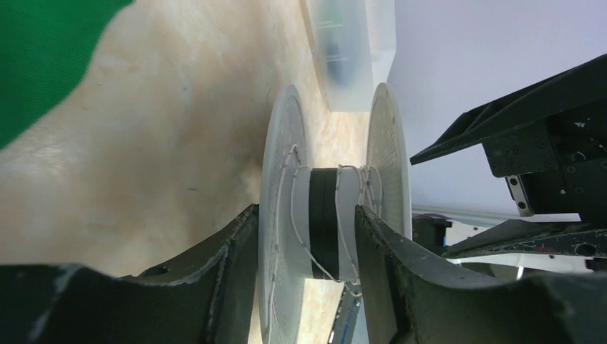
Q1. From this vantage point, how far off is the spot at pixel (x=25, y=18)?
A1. 0.073 meters

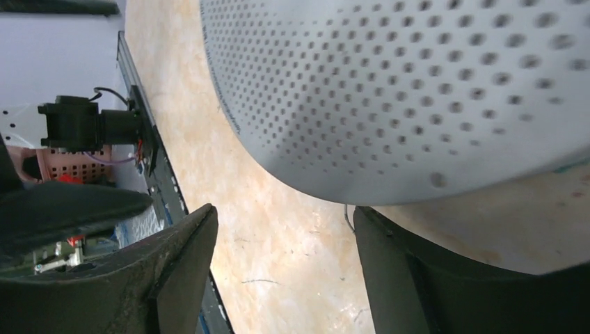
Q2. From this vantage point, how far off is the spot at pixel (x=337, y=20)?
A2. 0.084 meters

